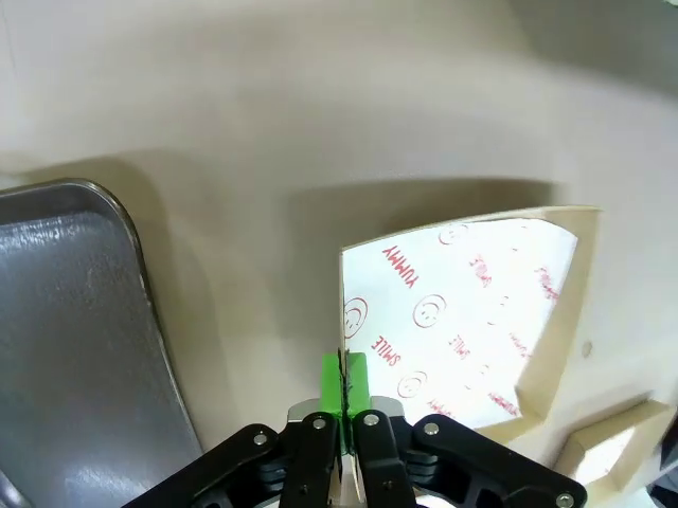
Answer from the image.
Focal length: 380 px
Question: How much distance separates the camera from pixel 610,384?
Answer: Close to 242 millimetres.

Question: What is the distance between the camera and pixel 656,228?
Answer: Pixel 656,228 sits about 191 millimetres away.

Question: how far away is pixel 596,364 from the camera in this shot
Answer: Depth: 228 millimetres.

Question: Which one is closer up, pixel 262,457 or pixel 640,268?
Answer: I'd say pixel 262,457.

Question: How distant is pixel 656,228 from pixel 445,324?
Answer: ~167 millimetres

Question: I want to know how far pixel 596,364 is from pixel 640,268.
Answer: 77 millimetres

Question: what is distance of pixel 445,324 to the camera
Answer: 178 millimetres or so.

